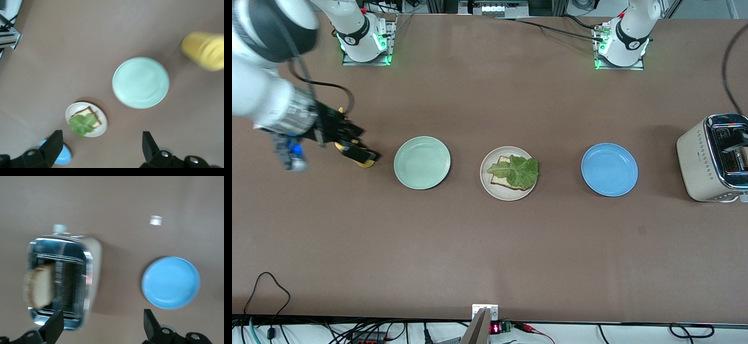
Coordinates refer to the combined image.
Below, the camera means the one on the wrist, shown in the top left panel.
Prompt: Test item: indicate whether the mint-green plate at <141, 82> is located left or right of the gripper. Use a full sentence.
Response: To reach the mint-green plate at <141, 82>, the hand has to go right.

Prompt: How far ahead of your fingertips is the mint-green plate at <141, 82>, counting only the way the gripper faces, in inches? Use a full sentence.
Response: Projected onto the approach axis, the distance from the fingertips to the mint-green plate at <141, 82> comes to 13.6 in.

